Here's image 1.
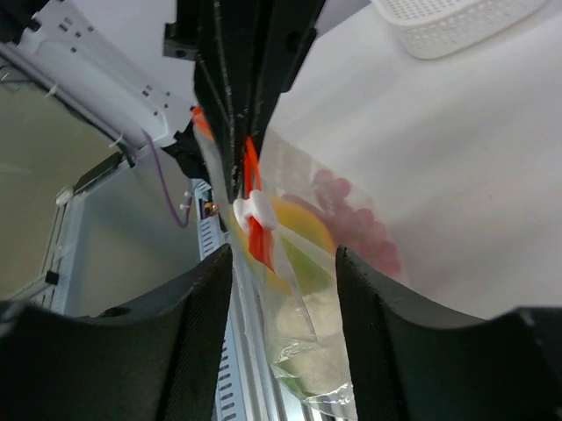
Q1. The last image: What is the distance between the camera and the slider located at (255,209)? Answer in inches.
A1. 6.6

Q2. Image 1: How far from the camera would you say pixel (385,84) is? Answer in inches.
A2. 20.9

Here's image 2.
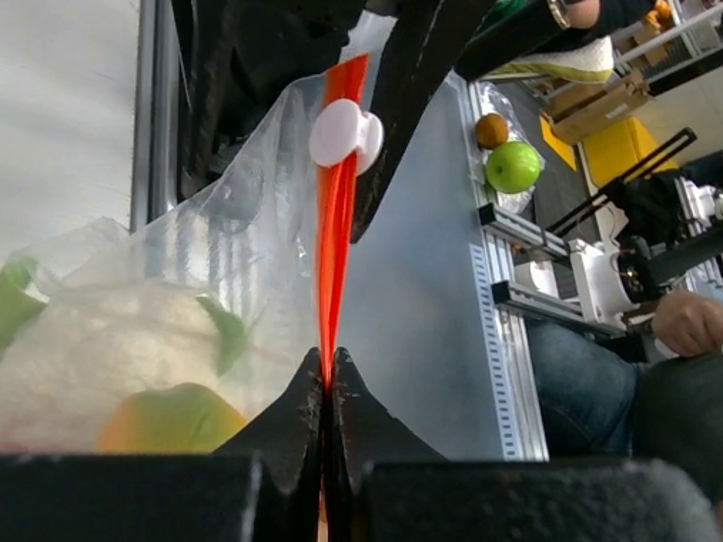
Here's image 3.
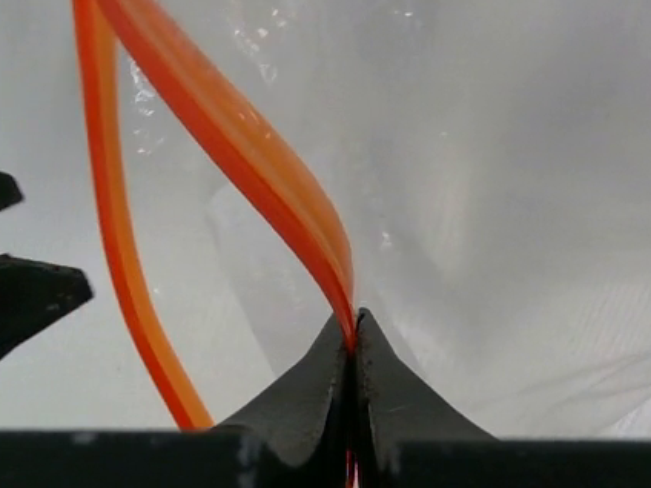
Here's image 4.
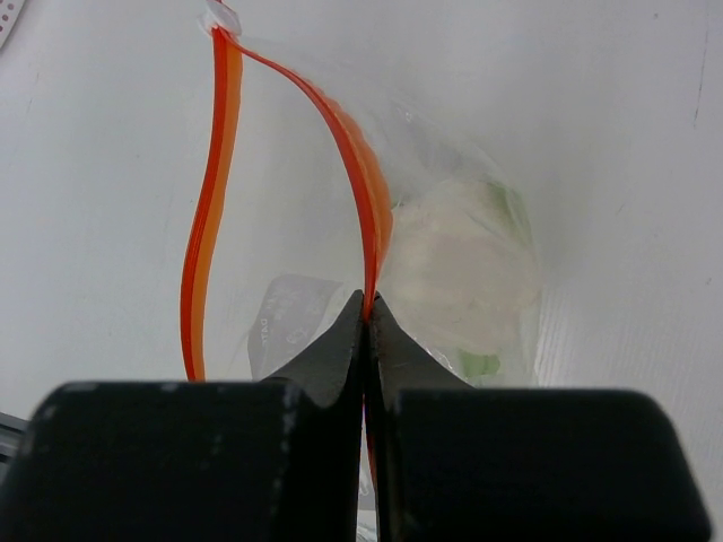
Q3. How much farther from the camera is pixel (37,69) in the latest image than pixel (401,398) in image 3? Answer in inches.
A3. 13.1

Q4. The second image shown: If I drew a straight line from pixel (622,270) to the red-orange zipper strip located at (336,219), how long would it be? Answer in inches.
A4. 36.4

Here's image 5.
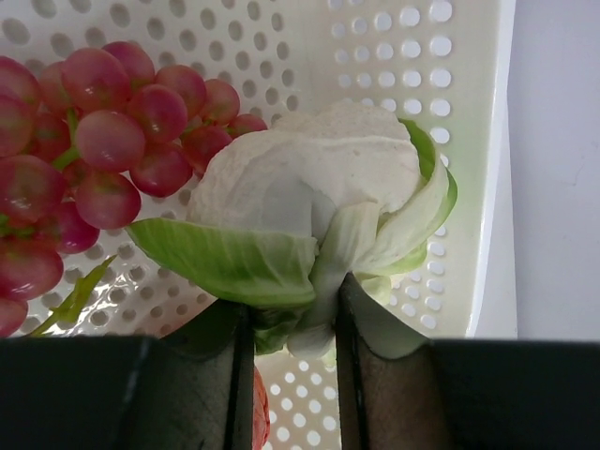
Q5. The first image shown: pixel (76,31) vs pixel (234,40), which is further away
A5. pixel (76,31)

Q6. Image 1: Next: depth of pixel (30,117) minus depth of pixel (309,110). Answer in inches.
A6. 6.0

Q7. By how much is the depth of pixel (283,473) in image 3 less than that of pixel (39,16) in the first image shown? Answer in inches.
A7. 12.7

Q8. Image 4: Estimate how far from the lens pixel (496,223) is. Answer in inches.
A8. 13.8

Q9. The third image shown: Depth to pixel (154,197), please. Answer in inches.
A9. 14.1

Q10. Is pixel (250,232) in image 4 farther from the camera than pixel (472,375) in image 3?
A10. Yes.

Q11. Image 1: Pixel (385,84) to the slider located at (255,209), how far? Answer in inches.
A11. 17.6

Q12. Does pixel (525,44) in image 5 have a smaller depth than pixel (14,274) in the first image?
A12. Yes.

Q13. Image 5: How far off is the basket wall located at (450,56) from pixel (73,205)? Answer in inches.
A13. 5.4

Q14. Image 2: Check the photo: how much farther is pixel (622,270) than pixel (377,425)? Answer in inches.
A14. 33.9

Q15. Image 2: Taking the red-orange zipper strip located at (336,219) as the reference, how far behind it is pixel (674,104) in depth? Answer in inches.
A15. 150.5

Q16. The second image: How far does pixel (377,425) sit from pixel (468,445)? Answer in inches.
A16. 22.9

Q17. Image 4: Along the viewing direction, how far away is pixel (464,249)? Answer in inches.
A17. 13.9

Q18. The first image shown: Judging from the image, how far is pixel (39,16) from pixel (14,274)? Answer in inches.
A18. 32.9

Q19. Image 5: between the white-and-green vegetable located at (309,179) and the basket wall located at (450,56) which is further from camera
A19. basket wall

